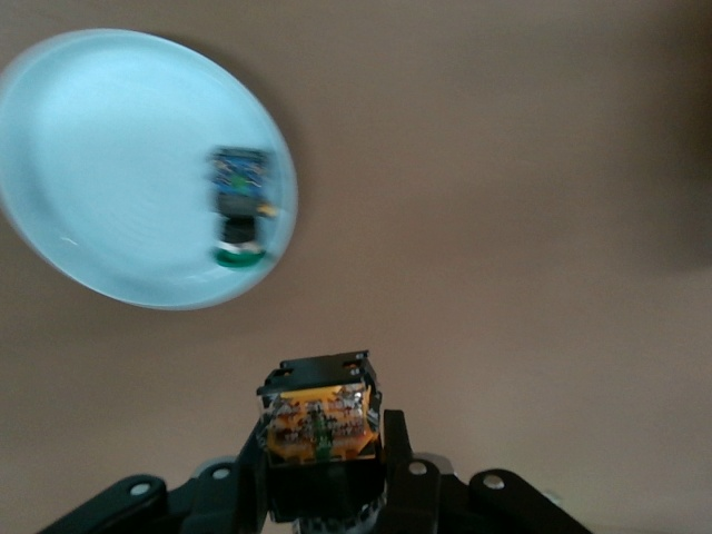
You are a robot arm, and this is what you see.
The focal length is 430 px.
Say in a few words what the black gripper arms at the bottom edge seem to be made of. Black plastic or metal
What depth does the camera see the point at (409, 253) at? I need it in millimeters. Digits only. 347
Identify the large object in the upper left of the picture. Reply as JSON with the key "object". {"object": "plate"}
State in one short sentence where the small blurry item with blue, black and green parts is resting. It is on the light blue plate, near its right side.
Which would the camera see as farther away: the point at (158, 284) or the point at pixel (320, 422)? point at (158, 284)
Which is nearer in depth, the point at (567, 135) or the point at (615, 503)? point at (567, 135)
